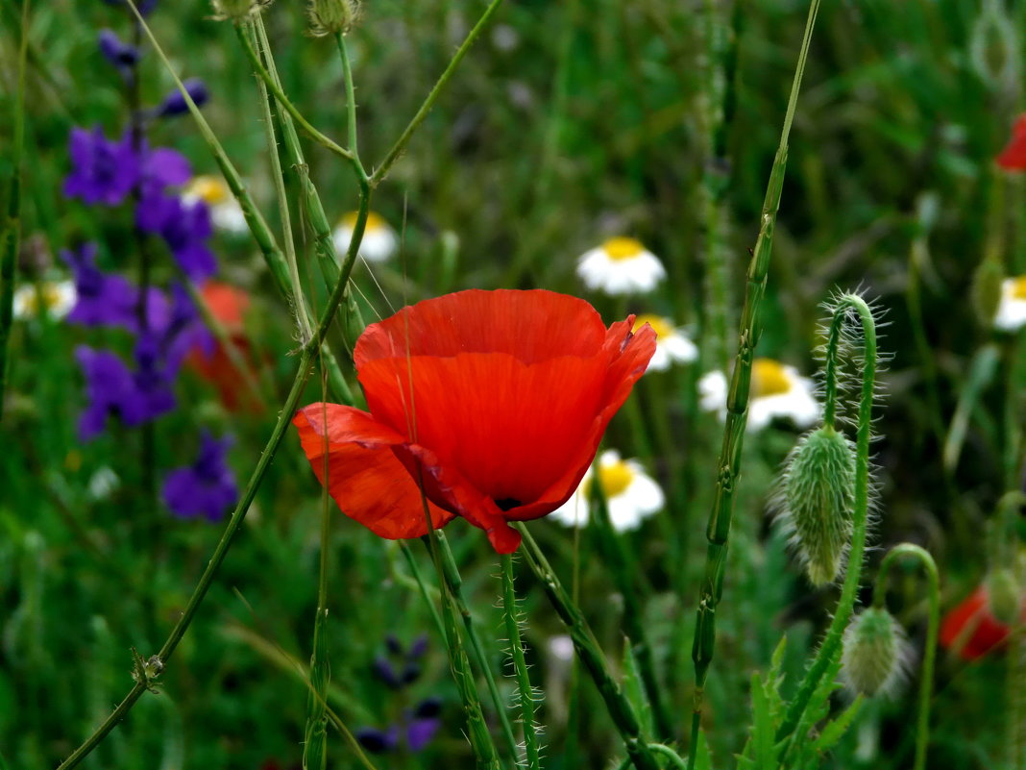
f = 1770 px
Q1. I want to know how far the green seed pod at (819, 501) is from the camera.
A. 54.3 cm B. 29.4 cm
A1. B

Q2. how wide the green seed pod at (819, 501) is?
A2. 1.2 cm

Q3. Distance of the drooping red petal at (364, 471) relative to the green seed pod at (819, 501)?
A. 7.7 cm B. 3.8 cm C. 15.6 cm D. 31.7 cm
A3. A

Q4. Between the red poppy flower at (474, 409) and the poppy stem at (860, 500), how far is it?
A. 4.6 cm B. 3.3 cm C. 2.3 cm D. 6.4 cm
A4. D

